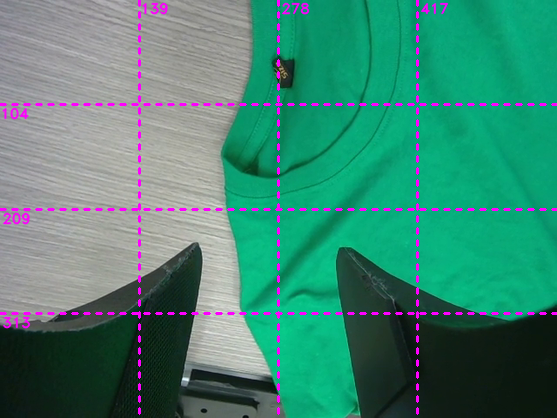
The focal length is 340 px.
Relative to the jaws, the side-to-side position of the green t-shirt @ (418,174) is 105 millimeters right.
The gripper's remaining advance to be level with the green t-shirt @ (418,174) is 97 millimeters.
